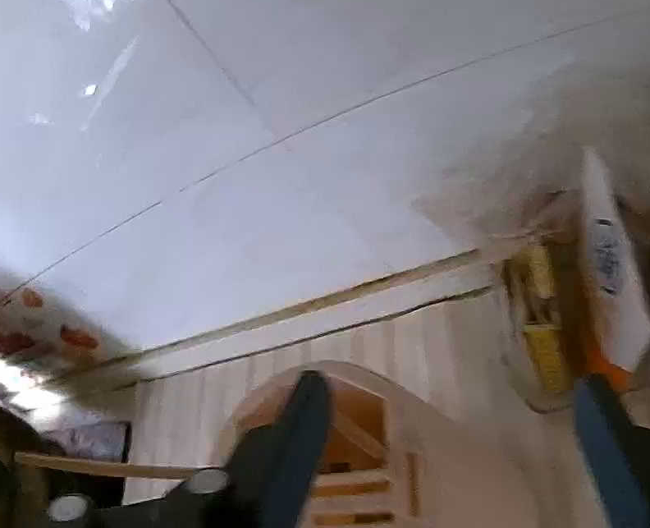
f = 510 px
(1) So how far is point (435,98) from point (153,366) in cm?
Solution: ~51.0 cm.
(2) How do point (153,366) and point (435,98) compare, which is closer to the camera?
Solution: Point (435,98).
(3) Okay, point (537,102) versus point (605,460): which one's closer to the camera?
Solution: Point (605,460).
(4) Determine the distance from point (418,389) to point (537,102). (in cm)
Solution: ~27.3 cm.
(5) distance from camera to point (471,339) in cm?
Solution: ~44.4 cm.
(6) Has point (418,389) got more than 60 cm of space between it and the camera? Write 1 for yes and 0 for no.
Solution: 0
